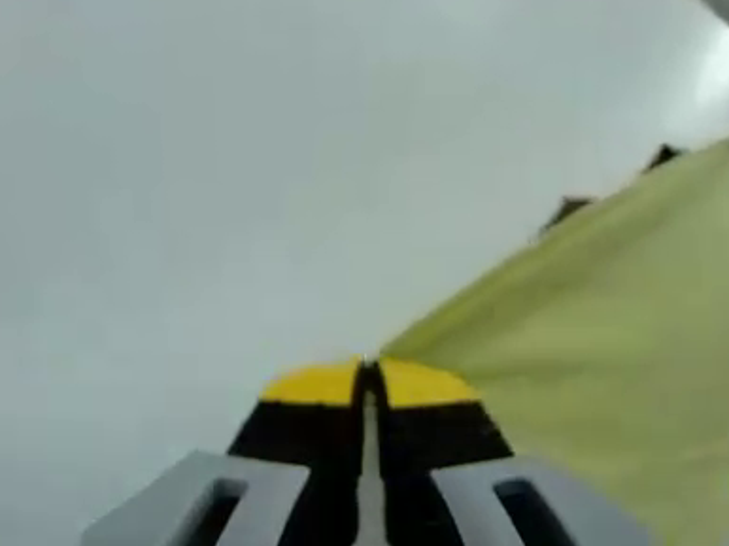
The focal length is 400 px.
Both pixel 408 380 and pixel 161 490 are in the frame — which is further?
pixel 408 380

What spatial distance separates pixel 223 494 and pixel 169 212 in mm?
135

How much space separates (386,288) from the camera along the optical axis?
163mm

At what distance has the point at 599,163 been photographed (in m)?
0.208

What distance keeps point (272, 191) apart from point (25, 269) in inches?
5.13

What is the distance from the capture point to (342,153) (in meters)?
0.187

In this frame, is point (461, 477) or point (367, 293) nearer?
point (461, 477)

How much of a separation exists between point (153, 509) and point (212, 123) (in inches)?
7.15

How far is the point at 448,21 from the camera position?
248mm

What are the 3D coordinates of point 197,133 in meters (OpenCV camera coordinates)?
(-0.085, -0.068, 0.183)

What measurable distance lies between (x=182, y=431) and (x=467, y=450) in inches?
4.12

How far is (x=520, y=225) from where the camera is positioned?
182 millimetres

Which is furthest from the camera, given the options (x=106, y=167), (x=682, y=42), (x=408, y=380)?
(x=682, y=42)

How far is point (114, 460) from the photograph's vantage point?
12.0 centimetres

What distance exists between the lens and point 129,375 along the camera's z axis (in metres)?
0.135

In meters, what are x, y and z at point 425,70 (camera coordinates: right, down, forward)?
(0.038, -0.121, 0.220)

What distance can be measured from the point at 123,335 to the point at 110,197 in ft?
0.224

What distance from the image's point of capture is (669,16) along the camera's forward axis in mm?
357

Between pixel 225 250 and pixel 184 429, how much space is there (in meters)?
0.075

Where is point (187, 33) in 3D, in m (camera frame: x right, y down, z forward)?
(-0.120, -0.154, 0.214)

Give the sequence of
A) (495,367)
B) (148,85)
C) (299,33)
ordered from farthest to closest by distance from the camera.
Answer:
(299,33), (148,85), (495,367)

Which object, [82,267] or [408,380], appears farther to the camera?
[82,267]

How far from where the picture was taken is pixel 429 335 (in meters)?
0.142
